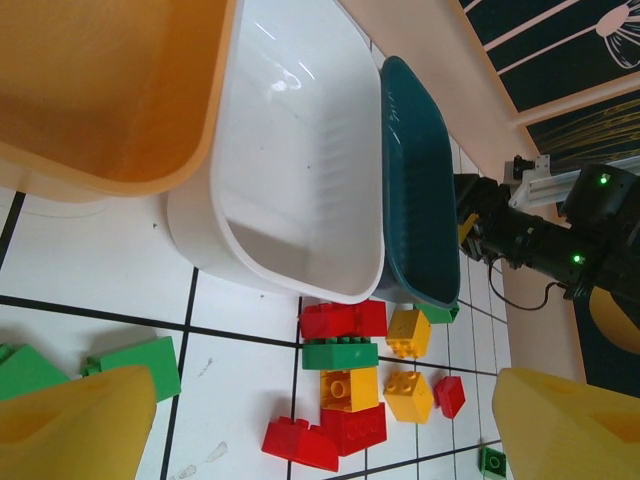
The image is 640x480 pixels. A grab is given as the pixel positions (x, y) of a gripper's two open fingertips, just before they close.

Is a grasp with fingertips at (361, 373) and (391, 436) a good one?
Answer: No

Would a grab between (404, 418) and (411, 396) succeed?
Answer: No

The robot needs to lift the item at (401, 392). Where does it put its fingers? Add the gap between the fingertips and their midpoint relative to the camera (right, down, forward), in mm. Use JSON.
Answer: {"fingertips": [[387, 428], [412, 365]], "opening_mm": 80, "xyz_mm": [84, 156, 402]}

